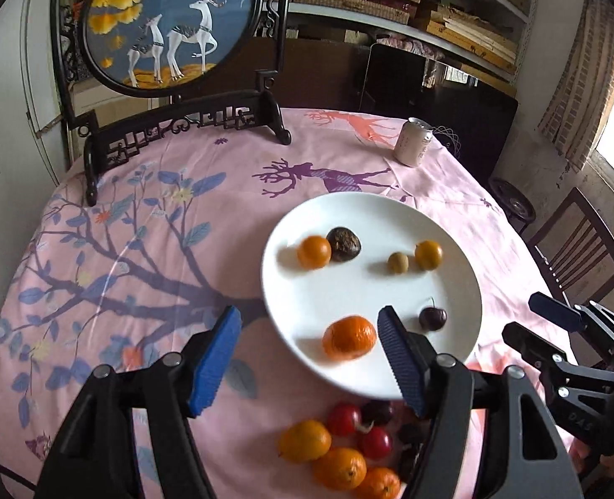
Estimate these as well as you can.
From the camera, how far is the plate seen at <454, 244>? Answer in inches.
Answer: 11.9 inches
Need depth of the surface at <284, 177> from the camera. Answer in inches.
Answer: 15.2 inches
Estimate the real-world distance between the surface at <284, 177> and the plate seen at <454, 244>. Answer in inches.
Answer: 10.5 inches
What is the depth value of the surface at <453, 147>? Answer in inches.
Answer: 45.1 inches
